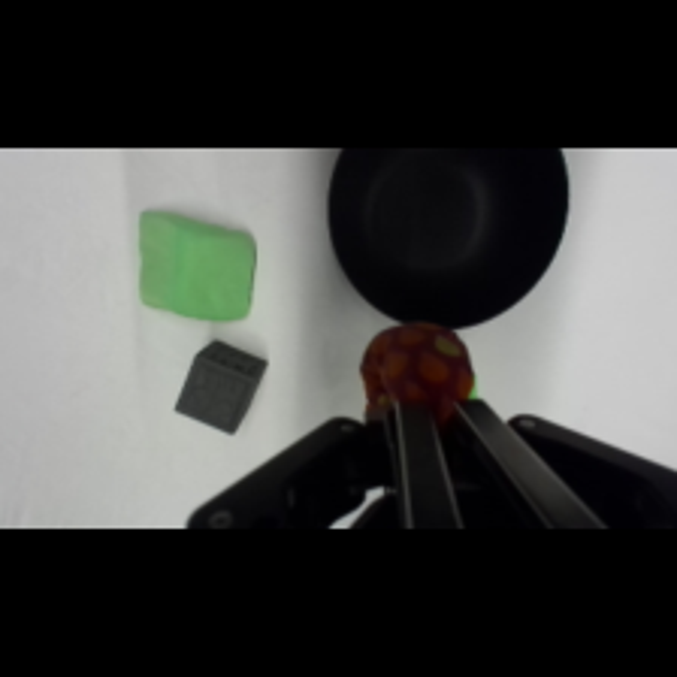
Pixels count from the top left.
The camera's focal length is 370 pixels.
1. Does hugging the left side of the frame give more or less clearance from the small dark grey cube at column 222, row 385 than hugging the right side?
Less
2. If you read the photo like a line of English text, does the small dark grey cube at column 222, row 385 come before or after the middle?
Before
